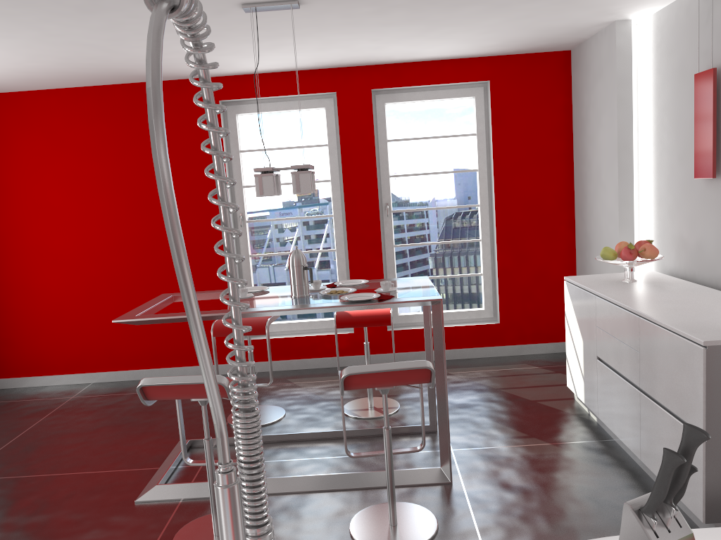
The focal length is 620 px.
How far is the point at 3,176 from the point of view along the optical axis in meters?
5.43

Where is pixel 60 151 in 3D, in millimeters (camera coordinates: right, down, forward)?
(-2595, -1025, 5395)

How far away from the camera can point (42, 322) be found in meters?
5.60

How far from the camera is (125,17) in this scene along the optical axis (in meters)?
3.43

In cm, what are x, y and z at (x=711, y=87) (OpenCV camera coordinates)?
(194, -101, 344)

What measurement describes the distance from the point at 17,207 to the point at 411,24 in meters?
3.78

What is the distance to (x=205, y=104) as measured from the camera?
0.67 m

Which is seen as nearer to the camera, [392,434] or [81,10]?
[81,10]

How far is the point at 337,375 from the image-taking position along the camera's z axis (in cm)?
535

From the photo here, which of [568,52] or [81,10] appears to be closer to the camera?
[81,10]

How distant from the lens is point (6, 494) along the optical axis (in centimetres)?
355

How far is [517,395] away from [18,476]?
3325 millimetres

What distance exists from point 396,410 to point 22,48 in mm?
3401

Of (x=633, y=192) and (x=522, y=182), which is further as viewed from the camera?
(x=522, y=182)

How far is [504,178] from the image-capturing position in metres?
5.38

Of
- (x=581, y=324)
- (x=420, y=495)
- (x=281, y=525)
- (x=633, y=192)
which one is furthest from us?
(x=633, y=192)

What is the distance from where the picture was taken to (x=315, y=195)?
18.2ft

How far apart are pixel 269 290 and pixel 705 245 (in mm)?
2639

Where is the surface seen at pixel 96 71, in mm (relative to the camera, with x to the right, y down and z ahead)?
(-2006, -1514, 4751)

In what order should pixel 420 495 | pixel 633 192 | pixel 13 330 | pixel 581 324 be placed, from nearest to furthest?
pixel 420 495 → pixel 581 324 → pixel 633 192 → pixel 13 330

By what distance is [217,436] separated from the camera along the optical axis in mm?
637

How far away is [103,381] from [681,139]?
502 centimetres

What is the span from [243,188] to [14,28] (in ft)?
7.63
